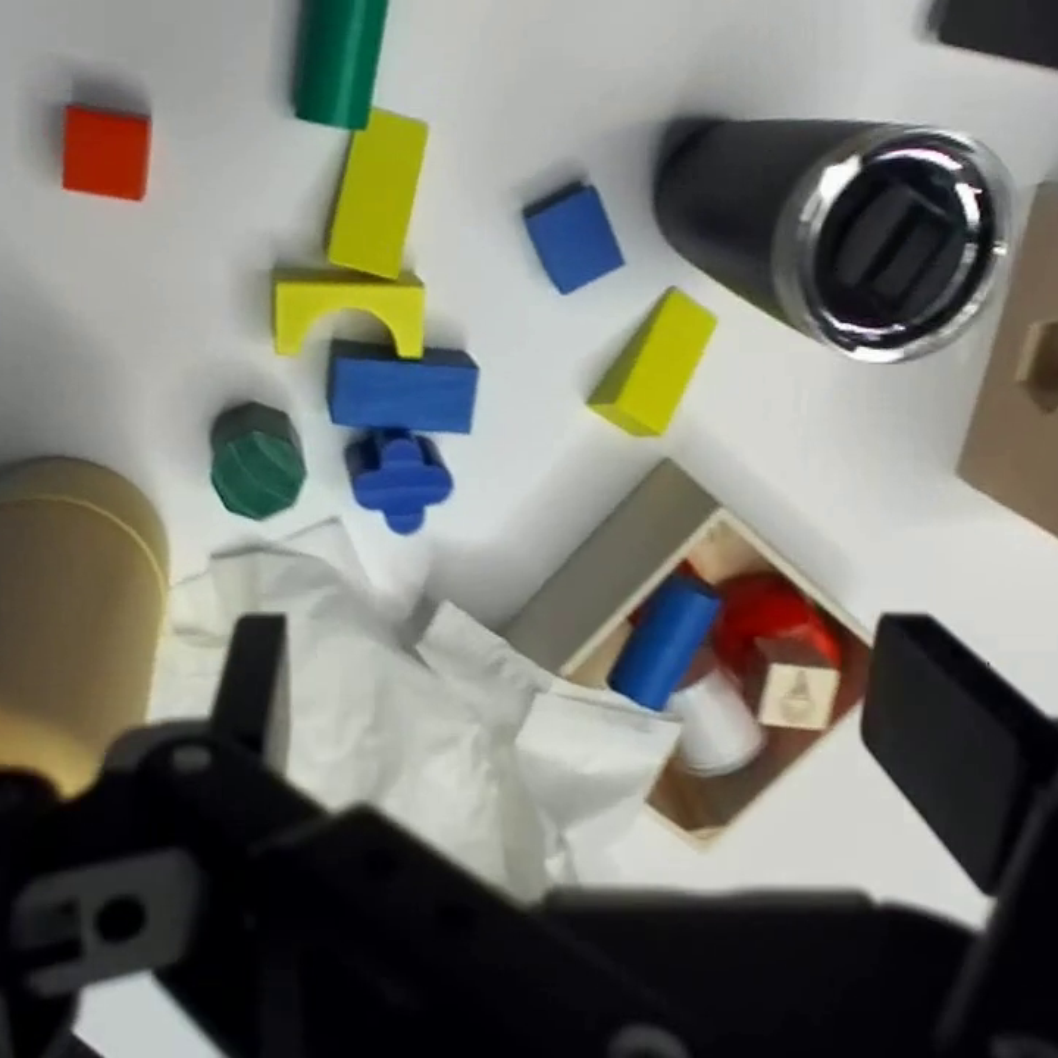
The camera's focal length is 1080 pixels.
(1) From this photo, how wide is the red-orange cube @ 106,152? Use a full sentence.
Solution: Side to side, the width of the red-orange cube @ 106,152 is about 1.3 inches.
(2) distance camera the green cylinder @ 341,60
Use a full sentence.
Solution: The z-distance from the camera to the green cylinder @ 341,60 is 16.0 inches.
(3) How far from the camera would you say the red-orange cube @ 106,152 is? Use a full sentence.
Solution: The range from the camera to the red-orange cube @ 106,152 is 16.0 inches.
